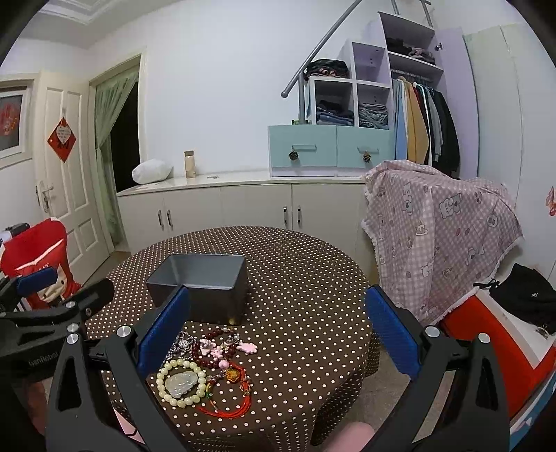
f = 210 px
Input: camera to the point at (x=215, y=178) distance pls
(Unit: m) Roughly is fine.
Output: 1.27 metres.
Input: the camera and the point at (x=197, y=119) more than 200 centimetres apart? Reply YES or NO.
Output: NO.
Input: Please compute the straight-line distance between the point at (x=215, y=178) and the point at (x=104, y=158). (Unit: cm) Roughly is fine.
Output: 178 centimetres.
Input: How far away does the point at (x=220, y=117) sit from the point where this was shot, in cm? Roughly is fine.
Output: 137 centimetres.
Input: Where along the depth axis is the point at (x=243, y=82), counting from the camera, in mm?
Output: 1275 millimetres.
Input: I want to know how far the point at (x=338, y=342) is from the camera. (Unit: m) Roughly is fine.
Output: 0.25 metres.
